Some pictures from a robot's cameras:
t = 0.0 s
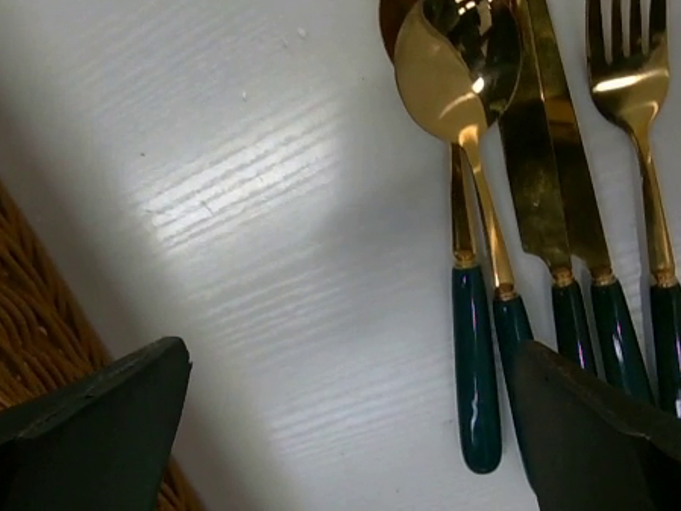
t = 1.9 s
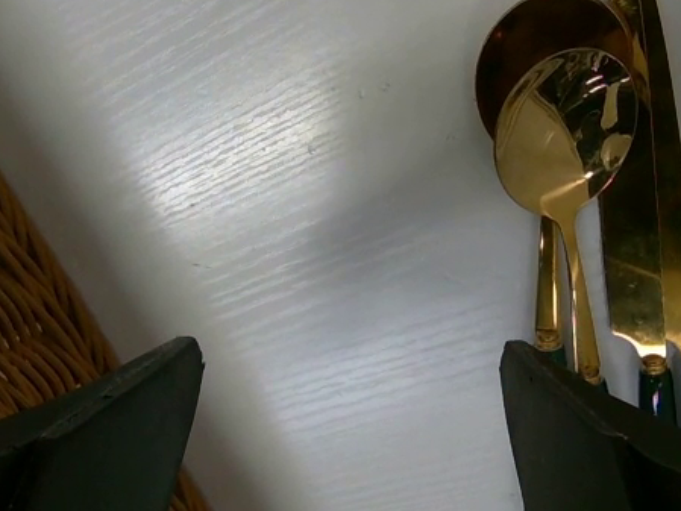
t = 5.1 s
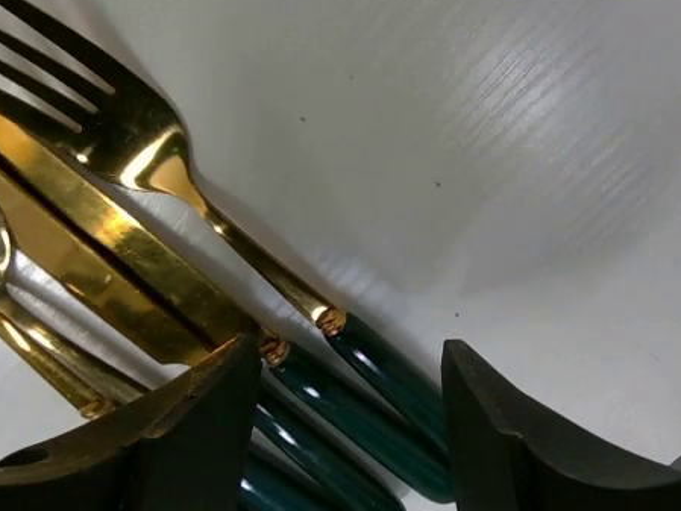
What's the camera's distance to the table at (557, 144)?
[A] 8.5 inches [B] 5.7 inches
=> B
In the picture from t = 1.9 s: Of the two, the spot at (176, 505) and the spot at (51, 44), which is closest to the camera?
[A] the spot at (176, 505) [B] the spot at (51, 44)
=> B
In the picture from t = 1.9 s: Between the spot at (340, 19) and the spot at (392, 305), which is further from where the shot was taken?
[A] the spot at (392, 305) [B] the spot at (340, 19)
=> A
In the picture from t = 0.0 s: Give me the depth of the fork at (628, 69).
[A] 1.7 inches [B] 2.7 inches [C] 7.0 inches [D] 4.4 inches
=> C
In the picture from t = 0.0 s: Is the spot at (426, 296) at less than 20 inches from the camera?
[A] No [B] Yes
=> B
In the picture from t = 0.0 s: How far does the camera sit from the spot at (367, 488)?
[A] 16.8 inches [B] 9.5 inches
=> B
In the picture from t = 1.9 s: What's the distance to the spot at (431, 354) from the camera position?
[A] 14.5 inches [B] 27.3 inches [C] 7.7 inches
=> C
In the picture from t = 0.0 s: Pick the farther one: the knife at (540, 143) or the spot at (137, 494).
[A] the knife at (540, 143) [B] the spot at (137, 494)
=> A
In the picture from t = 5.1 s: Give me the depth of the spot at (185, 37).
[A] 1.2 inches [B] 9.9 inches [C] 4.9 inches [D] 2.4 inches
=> C
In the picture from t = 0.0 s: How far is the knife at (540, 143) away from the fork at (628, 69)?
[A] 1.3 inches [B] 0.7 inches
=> A
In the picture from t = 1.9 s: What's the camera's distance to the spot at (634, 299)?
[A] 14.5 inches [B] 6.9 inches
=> B
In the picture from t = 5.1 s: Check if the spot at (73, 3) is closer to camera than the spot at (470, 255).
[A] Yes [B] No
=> A
